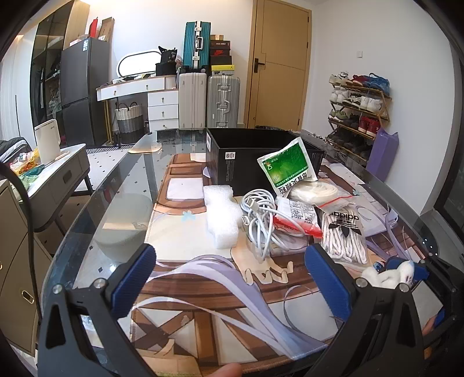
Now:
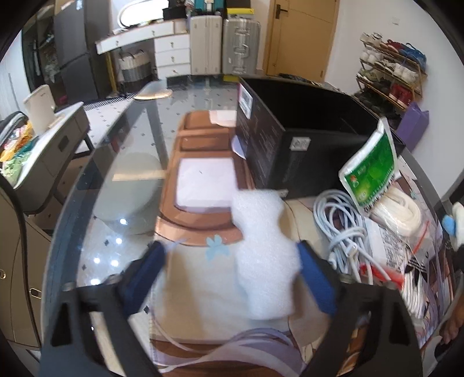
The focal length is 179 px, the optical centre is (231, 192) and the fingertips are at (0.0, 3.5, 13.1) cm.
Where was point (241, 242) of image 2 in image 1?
[203, 212]
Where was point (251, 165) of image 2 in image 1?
[212, 179]
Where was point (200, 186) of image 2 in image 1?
[181, 190]
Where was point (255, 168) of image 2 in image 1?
[213, 179]
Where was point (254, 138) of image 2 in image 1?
[212, 162]
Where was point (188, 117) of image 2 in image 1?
[175, 157]
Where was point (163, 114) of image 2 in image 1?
[154, 164]
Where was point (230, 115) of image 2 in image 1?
[203, 155]
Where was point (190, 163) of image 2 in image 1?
[176, 180]
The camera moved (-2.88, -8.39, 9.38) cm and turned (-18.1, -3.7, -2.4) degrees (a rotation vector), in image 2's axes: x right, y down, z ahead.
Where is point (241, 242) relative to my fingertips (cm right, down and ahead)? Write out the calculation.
Match in image 1: (203, 212)
Lens distortion: small
With the camera's turn undone = (203, 212) rotated by (18.1, 3.7, 2.4) degrees = (215, 154)
Parallax in y = 154 - 242 = -88 px
Pixels from centre = 154 - 192 = -38 px
Depth = (focal length · move down - pixels from centre · move ahead) / parallax = (179 · (-8.39) - (-38) · 9.38) / (-88) = (-1501.81 - (-356.44)) / (-88) = -1145.37 / (-88) = 13.0 cm
Right of the camera = (x - centre x) · depth / focal length = (241 - 231) · 13.0 / 179 = 0.7 cm
Down from the camera = (y - centre y) · depth / focal length = (242 - 192) · 13.0 / 179 = 3.6 cm
From the fingertips = (right, down, depth) - fingertips = (0.7, 3.6, 13.0) - (0.0, 3.5, 13.1) = (0.7, 0.1, -0.1) cm
Between the fingers? yes
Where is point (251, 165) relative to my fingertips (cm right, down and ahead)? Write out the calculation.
Match in image 1: (212, 179)
Lens distortion: small
With the camera's turn undone = (212, 179) rotated by (18.1, 3.7, 2.4) degrees = (225, 118)
Parallax in y = 118 - 165 = -47 px
Pixels from centre = 118 - 192 = -74 px
Depth = (focal length · move down - pixels from centre · move ahead) / parallax = (179 · (-8.39) - (-74) · 9.38) / (-47) = (-1501.81 - (-694.12)) / (-47) = -807.69 / (-47) = 17.2 cm
Right of the camera = (x - centre x) · depth / focal length = (251 - 231) · 17.2 / 179 = 1.9 cm
Down from the camera = (y - centre y) · depth / focal length = (165 - 192) · 17.2 / 179 = -2.6 cm
From the fingertips = (right, down, depth) - fingertips = (1.9, -2.6, 17.2) - (0.0, 3.5, 13.1) = (1.9, -6.1, 4.1) cm
Between the fingers? no
